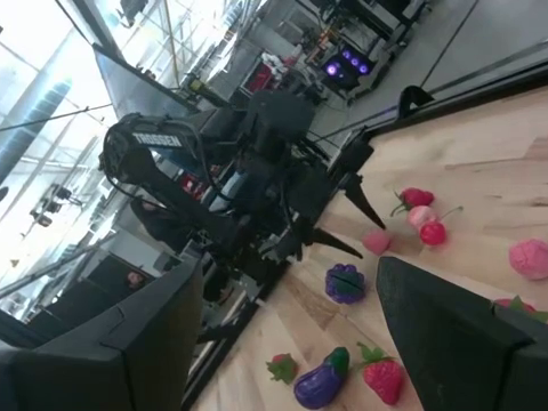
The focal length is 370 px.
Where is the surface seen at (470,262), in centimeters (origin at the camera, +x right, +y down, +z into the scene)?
(17.7, 5.1, 34.0)

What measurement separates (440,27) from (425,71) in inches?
29.35

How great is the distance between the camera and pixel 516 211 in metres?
0.33

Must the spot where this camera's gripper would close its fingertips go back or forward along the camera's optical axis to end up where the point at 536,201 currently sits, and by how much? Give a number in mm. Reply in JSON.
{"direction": "forward", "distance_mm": 210}

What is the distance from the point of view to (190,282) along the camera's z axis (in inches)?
3.52

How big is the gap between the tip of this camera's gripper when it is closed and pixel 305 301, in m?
0.50

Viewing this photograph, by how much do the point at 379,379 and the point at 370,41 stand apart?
4925mm

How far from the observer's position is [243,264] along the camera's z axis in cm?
76.7

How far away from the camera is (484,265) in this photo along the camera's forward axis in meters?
0.33

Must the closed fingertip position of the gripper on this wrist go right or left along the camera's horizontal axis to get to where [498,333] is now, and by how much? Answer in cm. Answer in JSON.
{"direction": "right", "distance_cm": 3.2}

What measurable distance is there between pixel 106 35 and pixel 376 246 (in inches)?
155.11

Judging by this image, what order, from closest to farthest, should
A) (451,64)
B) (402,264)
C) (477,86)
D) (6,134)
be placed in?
1. (402,264)
2. (477,86)
3. (451,64)
4. (6,134)

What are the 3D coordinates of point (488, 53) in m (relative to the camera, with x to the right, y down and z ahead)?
(1.409, -1.005, 2.497)

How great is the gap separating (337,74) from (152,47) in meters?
2.26

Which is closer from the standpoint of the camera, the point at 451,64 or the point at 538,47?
the point at 538,47

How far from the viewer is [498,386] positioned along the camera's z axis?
63mm

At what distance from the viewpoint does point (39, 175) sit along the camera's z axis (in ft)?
13.34

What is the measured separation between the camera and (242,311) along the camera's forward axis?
75.9 cm

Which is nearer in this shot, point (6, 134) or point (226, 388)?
point (226, 388)

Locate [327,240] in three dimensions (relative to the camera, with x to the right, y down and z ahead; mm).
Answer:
(70, 46, 494)

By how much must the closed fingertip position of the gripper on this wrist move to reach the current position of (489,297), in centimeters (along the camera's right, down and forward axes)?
(16.6, 5.4, 19.1)

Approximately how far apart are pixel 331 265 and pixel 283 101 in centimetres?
27.5

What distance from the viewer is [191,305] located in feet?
0.30

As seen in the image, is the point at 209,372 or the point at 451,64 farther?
the point at 451,64

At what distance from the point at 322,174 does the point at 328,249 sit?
223 millimetres

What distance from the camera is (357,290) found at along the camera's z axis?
44.0 centimetres

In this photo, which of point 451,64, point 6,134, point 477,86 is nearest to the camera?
point 477,86
